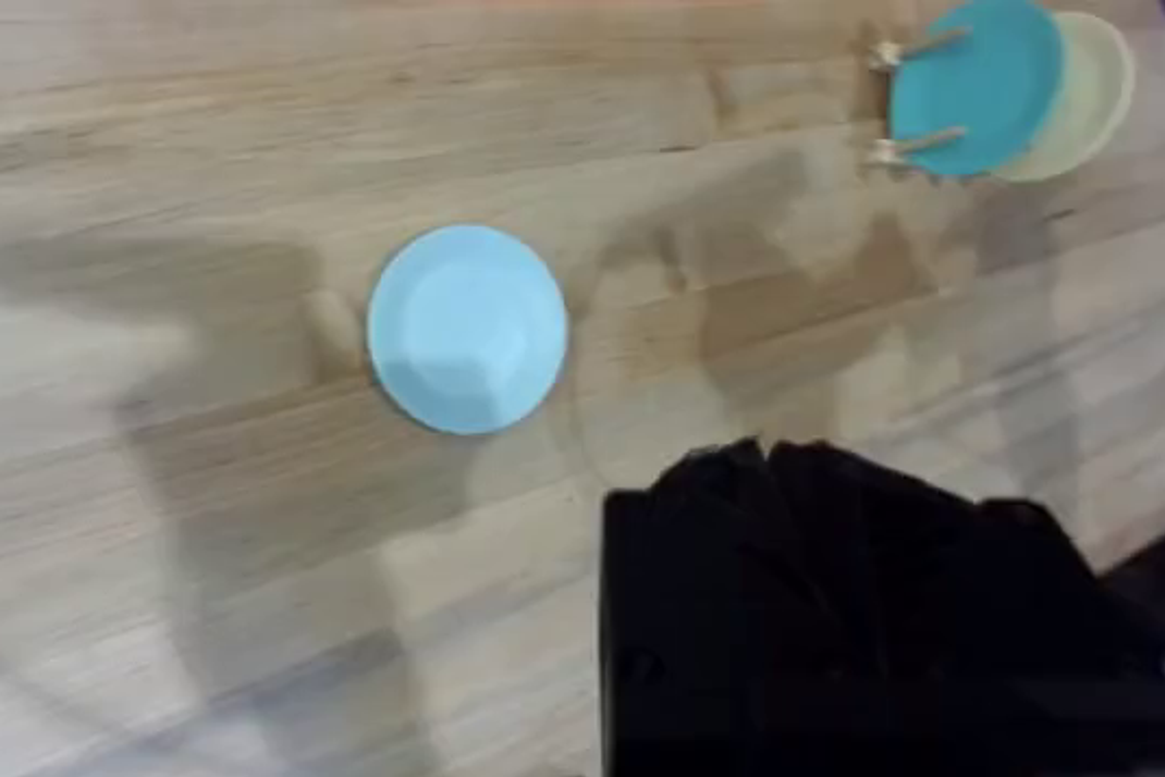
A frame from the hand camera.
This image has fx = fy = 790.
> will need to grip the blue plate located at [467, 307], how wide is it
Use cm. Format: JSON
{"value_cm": 11}
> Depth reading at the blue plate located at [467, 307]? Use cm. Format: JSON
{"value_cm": 44}
